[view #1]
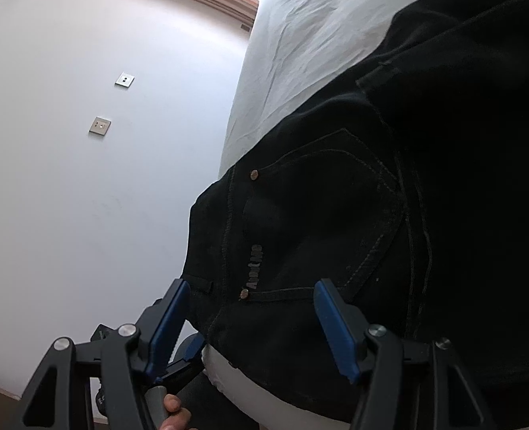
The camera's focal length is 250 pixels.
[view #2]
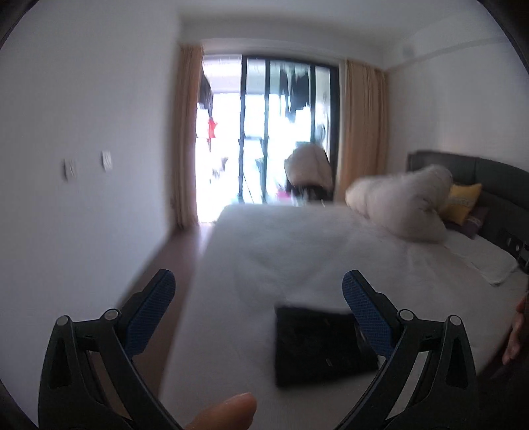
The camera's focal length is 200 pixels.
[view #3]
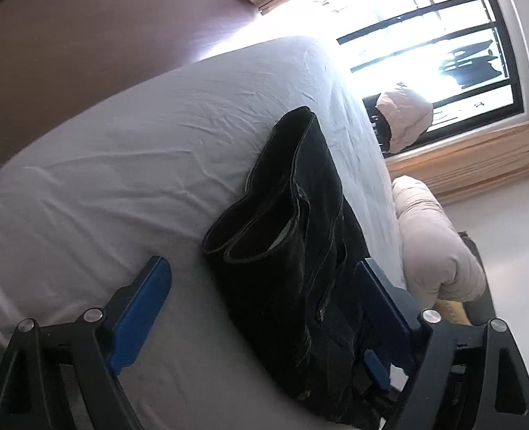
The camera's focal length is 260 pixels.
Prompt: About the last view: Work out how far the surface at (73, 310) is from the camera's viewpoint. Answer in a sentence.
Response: Looking through the camera, the surface at (73, 310) is about 3.3 inches away.

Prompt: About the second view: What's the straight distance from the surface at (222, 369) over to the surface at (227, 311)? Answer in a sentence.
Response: In the real scene, the surface at (222, 369) and the surface at (227, 311) are separated by 7.6 inches, point to point.

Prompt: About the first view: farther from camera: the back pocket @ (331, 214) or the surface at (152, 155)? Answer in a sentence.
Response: Seen from the camera, of the back pocket @ (331, 214) and the surface at (152, 155) the further one is the surface at (152, 155).

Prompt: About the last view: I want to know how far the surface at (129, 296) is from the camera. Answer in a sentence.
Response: The distance between the lens and the surface at (129, 296) is 3.5 inches.

